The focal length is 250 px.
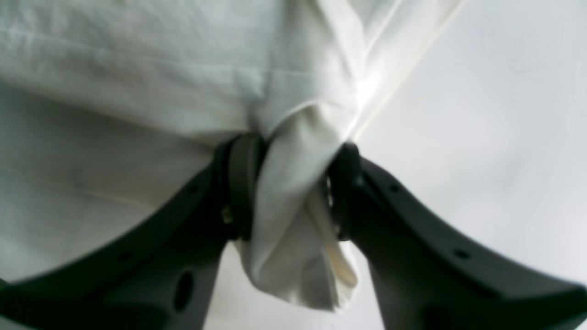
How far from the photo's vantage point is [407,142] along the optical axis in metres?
0.151

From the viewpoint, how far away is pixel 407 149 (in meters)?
0.152

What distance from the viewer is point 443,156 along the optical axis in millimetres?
153

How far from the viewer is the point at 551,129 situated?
0.148 m
